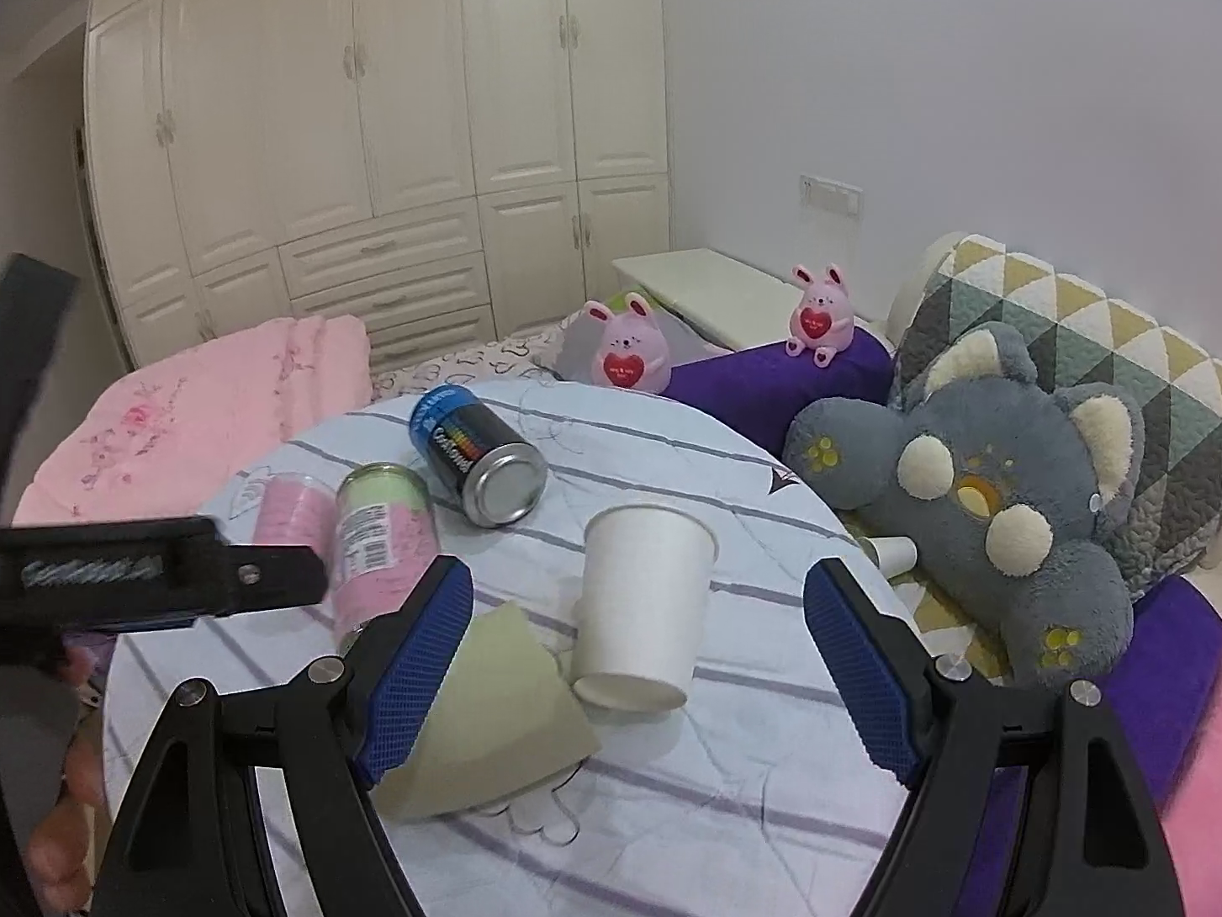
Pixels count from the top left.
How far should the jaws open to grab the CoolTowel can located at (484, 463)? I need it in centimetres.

roughly 5.8 centimetres

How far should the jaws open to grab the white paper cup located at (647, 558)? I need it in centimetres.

roughly 5.7 centimetres

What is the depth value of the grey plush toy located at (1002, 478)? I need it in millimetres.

roughly 549 millimetres

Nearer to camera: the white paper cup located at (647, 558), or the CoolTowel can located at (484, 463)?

the white paper cup

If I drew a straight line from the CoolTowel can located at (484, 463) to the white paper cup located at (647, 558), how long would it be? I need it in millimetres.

roughly 131 millimetres

